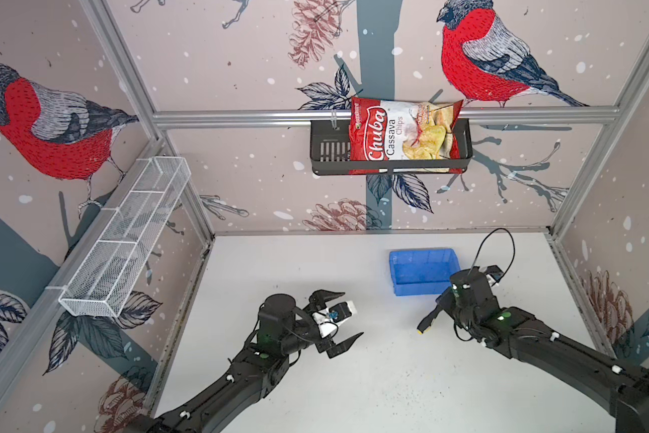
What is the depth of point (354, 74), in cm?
89.8
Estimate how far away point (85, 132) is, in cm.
75.8
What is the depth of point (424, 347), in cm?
95.7
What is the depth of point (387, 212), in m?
1.227
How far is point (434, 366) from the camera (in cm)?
92.7
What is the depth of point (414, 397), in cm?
88.1
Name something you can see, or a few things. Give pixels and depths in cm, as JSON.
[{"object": "red cassava chips bag", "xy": [382, 129], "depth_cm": 89.1}, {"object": "white wire mesh shelf", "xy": [108, 275], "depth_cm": 72.6}, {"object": "blue plastic bin", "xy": [414, 273], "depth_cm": 111.0}]
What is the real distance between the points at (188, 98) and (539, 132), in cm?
92.6
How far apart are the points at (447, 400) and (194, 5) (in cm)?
104.8
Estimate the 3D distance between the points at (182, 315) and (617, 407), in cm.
106.6
